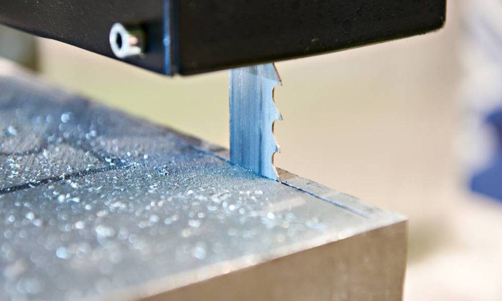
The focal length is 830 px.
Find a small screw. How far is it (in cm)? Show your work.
Pixel: (126, 40)
Edge pixels: (110, 31), (143, 50)
Span in the image = sqrt((143 - 110)**2 + (50 - 31)**2) = 38 px
True span ~ 2.2 cm
Distance = focal length * true span / span in the image = 830 * 2.2 / 38 = 48.1 cm
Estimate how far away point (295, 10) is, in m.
0.493
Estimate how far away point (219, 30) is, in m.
0.465
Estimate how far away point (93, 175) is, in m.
0.582
